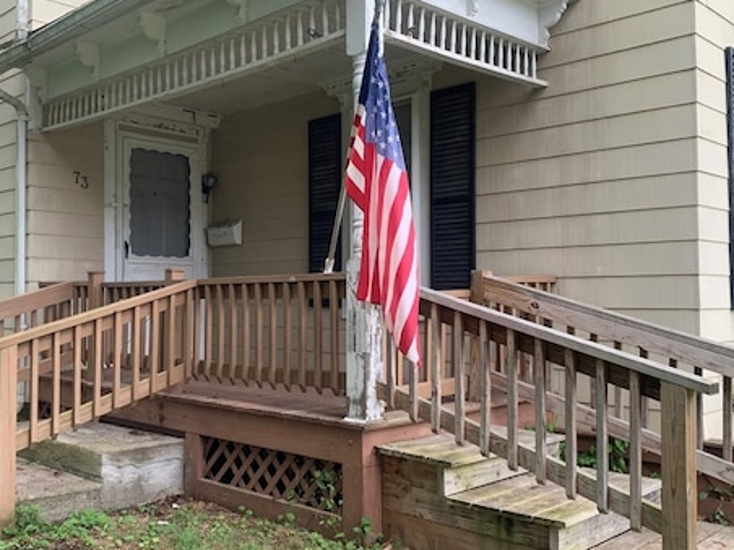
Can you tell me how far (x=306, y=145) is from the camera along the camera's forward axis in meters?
6.81

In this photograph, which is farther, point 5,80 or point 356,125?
point 5,80

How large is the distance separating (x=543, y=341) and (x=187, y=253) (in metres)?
4.77

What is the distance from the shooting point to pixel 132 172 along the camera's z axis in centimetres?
709

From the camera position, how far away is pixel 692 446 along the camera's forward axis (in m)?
2.96

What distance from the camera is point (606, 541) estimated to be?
3617 millimetres

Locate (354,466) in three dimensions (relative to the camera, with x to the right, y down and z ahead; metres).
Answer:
(-0.07, 1.00, 3.98)

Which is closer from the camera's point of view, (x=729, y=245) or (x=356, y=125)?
(x=356, y=125)

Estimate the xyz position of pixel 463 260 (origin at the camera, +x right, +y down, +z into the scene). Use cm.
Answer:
(72, -11, 570)

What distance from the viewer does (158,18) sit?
5206mm

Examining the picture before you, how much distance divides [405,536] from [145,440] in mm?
2012

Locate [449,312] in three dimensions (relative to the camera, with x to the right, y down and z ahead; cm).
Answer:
(42, 19, 395)

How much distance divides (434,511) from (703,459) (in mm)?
1341

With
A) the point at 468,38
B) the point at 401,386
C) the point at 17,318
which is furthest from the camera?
the point at 17,318

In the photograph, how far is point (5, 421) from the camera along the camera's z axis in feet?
13.1

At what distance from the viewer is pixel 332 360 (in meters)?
4.28

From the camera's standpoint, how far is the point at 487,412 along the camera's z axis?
3.70 meters

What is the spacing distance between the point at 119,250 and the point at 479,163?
3.43m

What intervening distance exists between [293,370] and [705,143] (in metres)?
2.86

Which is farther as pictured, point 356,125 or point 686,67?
point 686,67

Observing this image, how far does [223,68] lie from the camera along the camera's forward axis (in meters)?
5.01

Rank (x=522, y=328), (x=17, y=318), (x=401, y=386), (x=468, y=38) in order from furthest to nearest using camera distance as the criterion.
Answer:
1. (x=17, y=318)
2. (x=468, y=38)
3. (x=401, y=386)
4. (x=522, y=328)

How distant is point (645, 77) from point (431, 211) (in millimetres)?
1770
